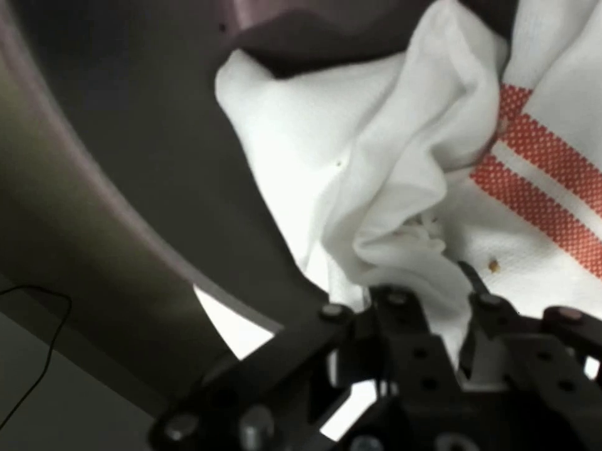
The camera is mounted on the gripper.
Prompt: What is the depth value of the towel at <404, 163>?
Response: 14.4 cm

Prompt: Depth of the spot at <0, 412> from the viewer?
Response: 153.3 cm

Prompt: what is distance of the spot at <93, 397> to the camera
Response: 188.7 cm

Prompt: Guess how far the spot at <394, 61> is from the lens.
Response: 15.2 cm

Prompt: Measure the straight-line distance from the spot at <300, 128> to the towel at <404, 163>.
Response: 3.7 cm

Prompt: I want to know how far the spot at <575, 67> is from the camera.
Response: 14.0 cm

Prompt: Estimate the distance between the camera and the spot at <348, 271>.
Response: 14.8 cm

